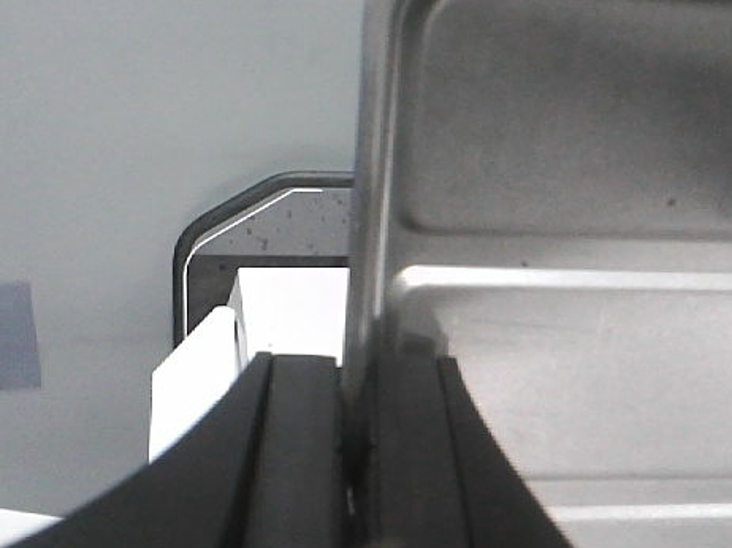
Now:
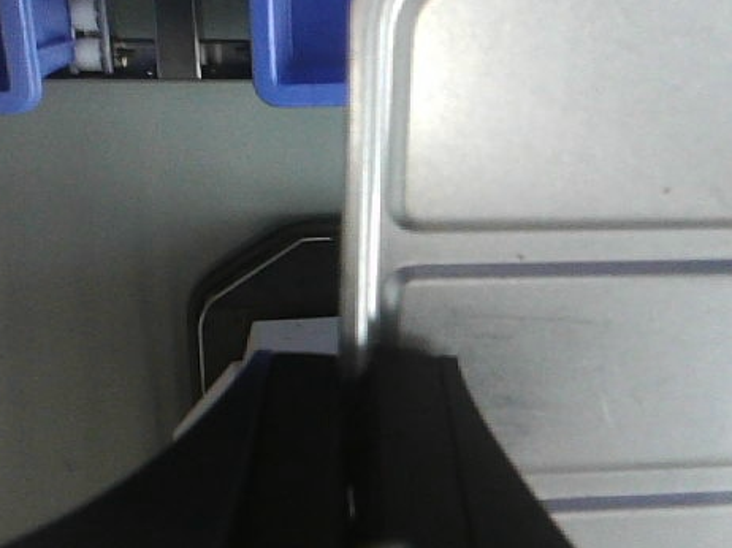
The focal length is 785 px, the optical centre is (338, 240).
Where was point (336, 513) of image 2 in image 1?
on the gripper
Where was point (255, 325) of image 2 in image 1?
[242, 272]
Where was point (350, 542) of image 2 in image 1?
on the gripper
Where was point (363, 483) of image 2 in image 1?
on the gripper
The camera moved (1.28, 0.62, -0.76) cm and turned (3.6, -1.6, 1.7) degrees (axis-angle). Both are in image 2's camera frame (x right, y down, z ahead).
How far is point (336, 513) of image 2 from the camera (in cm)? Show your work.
In image 1: it moves with the camera, so can't triangulate
Estimated depth ≈ 8.4 cm
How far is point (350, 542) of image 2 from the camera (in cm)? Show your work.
In image 1: it moves with the camera, so can't triangulate
Estimated depth ≈ 8.0 cm
